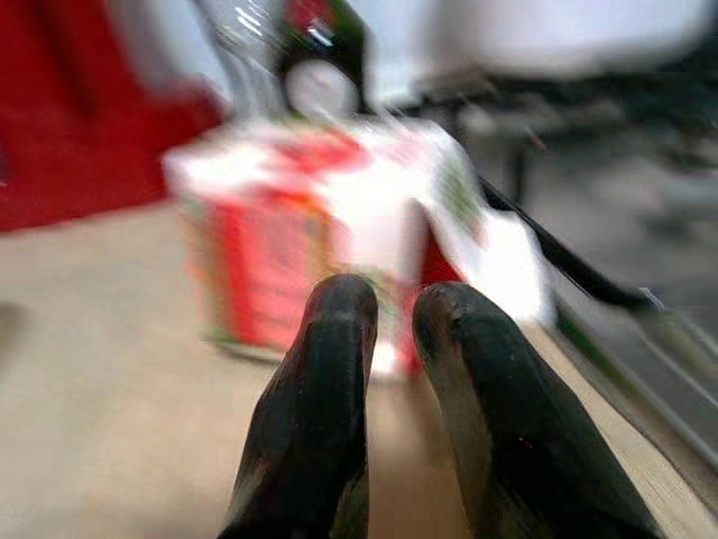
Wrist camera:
(1) How far is point [396, 426] from point [348, 208]? Measure in cm. Round it.
Solution: 6
(2) How much distance separates the camera from point [348, 208]? Measure in cm. Round it.
Solution: 12
(3) What's the 3D distance point [427, 229] to point [613, 361]? Measure in cm. Round it.
Solution: 6
(4) If I'm looking through this camera, how far away is point [328, 48]? Measure in cm. Round it.
Solution: 40
(5) Please give distance of point [328, 48] from point [144, 493]. Measure in cm. Round it.
Solution: 38
(6) Which one is farther, camera-wise: point [144, 493] or point [352, 26]?
Solution: point [352, 26]
(7) Looking at this photo, what's the depth of point [427, 229]? Measure in cm. Round it.
Solution: 13
